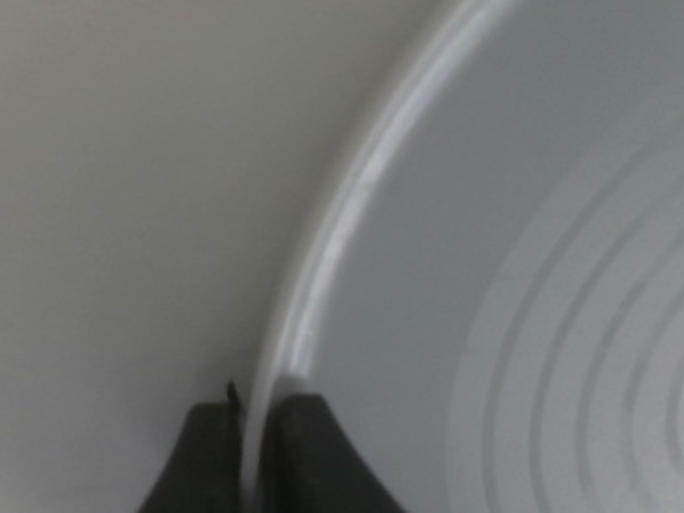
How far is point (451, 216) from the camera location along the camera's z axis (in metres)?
0.123

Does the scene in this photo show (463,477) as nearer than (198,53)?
No

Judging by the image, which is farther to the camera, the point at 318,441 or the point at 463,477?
the point at 463,477

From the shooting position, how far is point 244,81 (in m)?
0.110

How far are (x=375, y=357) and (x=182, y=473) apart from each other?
0.038m

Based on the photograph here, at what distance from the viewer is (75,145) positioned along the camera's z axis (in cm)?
10.6

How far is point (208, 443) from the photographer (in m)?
0.104

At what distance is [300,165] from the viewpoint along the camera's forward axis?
11.5cm

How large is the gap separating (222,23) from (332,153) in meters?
0.022

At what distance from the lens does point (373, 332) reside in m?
0.126

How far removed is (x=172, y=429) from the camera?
12.1 cm

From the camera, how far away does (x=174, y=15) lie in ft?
0.343

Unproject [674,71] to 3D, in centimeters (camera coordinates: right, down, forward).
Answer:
(4.3, -2.4, 12.5)

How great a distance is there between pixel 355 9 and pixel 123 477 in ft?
0.200

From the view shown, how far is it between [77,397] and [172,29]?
4.9 centimetres

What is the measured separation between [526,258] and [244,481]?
0.048 metres

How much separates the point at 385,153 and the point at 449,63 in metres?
0.014

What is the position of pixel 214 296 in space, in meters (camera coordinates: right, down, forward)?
(-0.017, 0.005, 0.118)

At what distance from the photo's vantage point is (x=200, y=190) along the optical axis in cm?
11.3

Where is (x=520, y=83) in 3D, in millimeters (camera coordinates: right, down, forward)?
(22, -22, 120)
